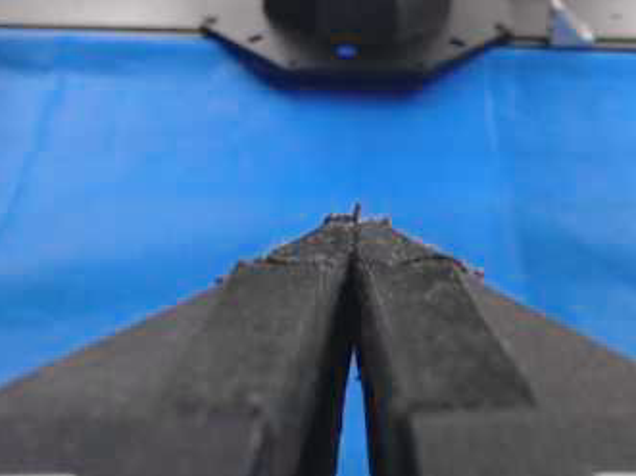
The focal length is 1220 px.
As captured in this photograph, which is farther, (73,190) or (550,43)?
(550,43)

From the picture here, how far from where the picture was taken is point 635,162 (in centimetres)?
69.0

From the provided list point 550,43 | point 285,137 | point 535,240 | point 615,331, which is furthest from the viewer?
point 550,43

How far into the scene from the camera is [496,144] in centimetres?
70.4

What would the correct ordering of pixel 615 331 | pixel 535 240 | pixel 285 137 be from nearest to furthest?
pixel 615 331
pixel 535 240
pixel 285 137

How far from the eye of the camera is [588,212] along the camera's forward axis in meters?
0.649

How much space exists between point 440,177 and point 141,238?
0.553 ft

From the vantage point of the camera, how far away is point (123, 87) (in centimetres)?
75.8

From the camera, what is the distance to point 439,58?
764mm

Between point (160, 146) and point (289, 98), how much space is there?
0.301ft

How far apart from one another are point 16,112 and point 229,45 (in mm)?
143

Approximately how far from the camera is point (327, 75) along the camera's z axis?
75.6 cm

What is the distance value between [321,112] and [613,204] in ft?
0.604

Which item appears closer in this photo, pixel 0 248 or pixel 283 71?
pixel 0 248

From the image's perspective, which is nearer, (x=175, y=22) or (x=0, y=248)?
(x=0, y=248)

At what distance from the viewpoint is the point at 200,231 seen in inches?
24.94

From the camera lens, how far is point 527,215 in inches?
25.46

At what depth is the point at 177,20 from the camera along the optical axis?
0.819 m

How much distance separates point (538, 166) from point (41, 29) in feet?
1.124

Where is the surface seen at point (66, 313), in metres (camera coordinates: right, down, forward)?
(-0.030, 0.009, 0.147)

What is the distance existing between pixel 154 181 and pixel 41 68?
157mm

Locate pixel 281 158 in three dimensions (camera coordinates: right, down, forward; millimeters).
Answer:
(-21, -45, 691)

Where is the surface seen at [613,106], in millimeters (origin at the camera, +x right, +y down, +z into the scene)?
(181, -81, 744)
